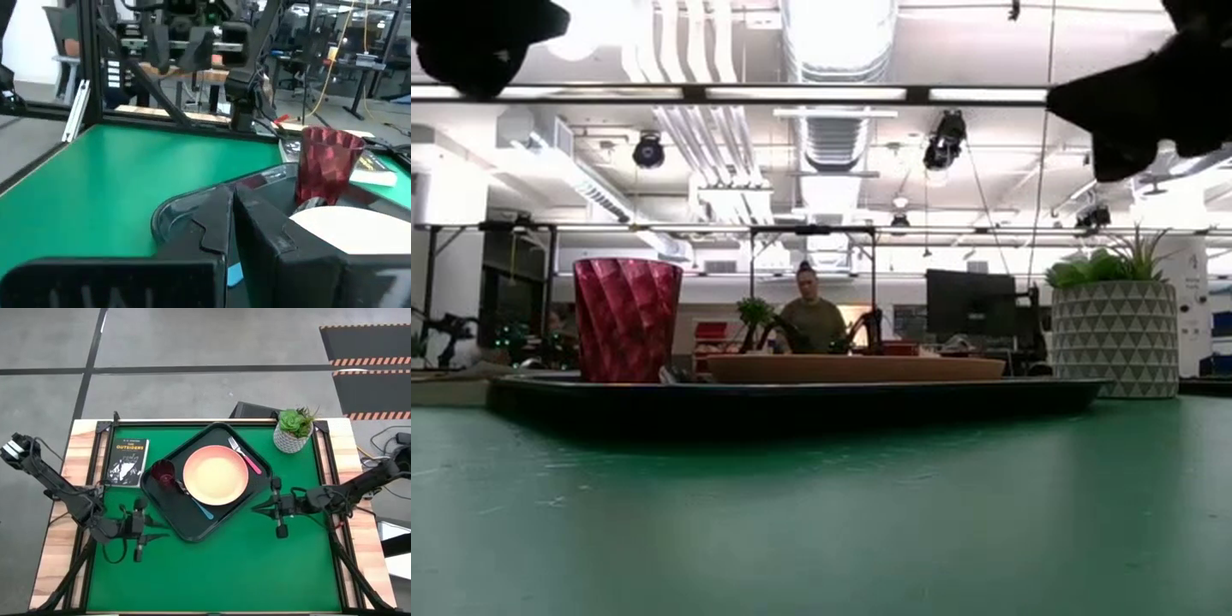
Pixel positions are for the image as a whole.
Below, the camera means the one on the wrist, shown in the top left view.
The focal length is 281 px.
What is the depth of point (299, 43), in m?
3.237
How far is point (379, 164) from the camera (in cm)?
54.9
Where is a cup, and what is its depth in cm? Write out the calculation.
Position in the image: (328, 163)
Edges: (299, 165), (352, 172)
Span in the image = sqrt((352 - 299)^2 + (172 - 165)^2) = 53 px
Physical span: about 7.1 cm
Distance = focal length * physical span / span in the image = 281 * 7.1 / 53 = 37.6 cm
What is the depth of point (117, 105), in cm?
78.5
